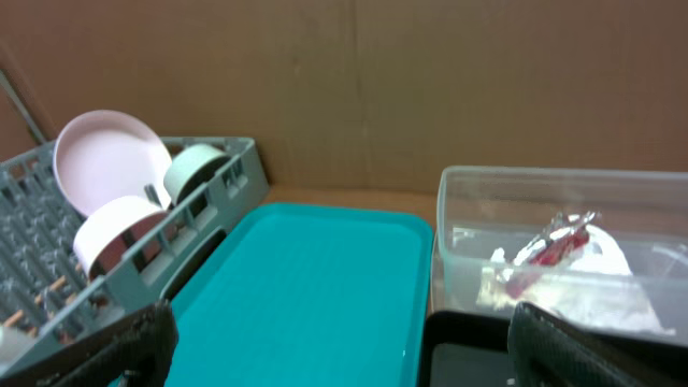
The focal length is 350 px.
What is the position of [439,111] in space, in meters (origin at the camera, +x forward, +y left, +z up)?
(0.535, -0.151, 0.124)

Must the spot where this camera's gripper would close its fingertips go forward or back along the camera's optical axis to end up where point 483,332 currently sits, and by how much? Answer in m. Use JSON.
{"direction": "forward", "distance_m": 0.249}

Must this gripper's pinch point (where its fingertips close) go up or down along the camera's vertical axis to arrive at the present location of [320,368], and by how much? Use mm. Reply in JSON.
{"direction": "down", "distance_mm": 144}

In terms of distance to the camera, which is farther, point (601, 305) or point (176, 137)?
point (176, 137)

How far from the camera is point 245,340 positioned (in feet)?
1.28

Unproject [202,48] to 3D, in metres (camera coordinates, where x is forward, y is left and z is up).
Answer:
(0.593, 0.237, 0.245)

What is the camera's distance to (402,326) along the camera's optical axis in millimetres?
385

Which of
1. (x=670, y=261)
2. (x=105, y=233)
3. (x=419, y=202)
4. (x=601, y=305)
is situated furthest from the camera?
(x=419, y=202)

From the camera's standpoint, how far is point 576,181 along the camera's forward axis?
1.439ft

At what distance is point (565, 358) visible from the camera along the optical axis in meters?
0.07

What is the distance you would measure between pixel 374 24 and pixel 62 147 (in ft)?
1.53

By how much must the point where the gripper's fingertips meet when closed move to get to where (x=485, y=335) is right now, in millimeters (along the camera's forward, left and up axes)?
(249, -143, -108)

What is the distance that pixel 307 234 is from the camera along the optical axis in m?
0.54

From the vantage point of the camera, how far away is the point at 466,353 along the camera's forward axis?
349 mm

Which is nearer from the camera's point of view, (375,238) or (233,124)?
(375,238)

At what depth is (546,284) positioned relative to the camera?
1.132 ft

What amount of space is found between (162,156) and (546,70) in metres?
0.62

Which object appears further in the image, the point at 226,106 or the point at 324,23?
the point at 226,106

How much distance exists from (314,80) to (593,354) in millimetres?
550

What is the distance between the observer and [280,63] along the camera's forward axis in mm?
566

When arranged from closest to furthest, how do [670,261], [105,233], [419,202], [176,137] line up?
[105,233], [670,261], [419,202], [176,137]

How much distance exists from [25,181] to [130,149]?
0.993 feet

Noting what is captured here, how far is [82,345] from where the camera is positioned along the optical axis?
0.07m

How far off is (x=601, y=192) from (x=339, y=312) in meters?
0.36

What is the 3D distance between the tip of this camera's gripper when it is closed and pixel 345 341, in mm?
308

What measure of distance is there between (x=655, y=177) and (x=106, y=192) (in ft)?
2.42

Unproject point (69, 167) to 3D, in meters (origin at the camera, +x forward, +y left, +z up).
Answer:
(0.484, 0.381, 0.035)
